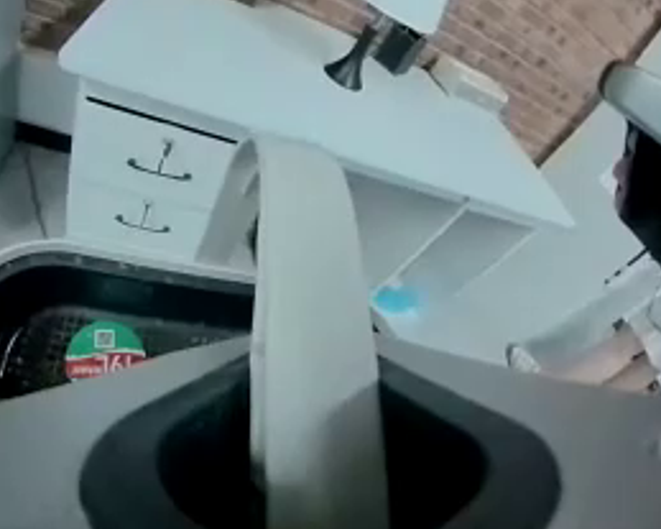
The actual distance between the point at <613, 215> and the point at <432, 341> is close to 88.4 centimetres.
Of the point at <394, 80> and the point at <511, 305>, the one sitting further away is the point at <511, 305>.
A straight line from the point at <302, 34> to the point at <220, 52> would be 32.5 centimetres long.
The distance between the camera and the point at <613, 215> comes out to 139.2 centimetres.
